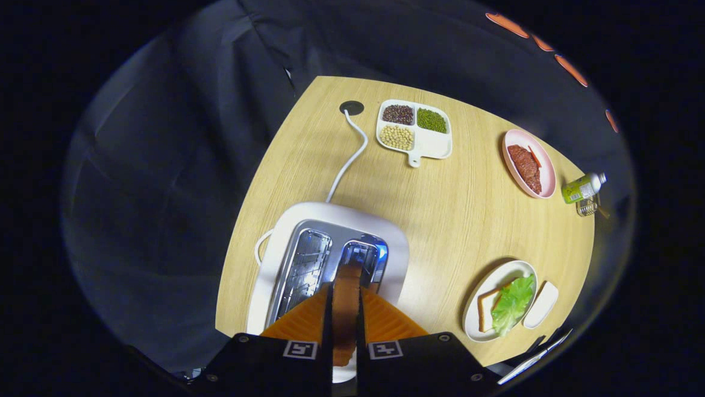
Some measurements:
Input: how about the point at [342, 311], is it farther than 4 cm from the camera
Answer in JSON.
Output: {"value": true}
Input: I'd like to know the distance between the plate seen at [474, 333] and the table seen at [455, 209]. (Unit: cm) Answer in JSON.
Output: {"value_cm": 28.7}
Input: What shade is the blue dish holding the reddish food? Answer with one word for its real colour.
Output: Pink
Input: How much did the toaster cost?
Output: I can't tell the toaster's price from a photo.
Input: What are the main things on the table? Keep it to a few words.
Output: Toaster, divided tray, pink dish, food plate, bottle
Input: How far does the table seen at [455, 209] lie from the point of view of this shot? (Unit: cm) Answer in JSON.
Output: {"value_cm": 32.8}
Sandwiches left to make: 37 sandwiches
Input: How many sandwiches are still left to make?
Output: 37 sandwiches
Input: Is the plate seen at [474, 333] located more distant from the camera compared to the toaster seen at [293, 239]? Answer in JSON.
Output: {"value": true}
